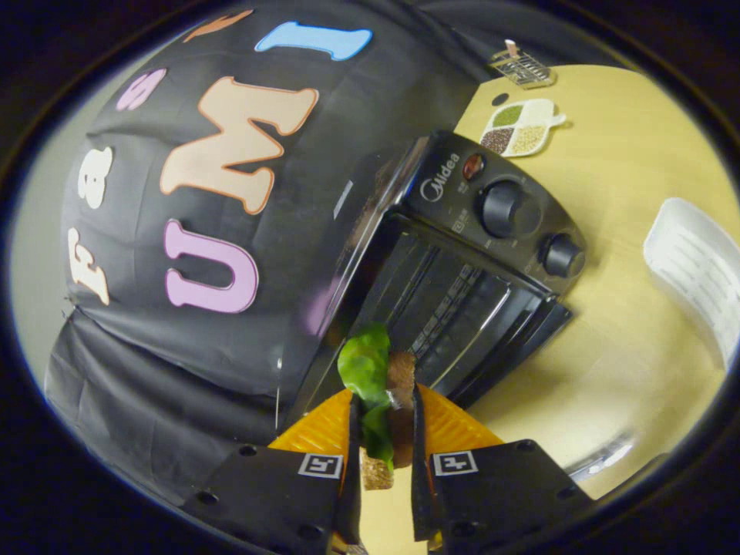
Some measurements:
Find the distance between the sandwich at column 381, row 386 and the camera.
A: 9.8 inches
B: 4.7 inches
B: 4.7 inches
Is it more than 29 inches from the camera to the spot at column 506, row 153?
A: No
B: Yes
A: No
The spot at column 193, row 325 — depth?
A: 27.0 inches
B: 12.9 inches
A: 27.0 inches
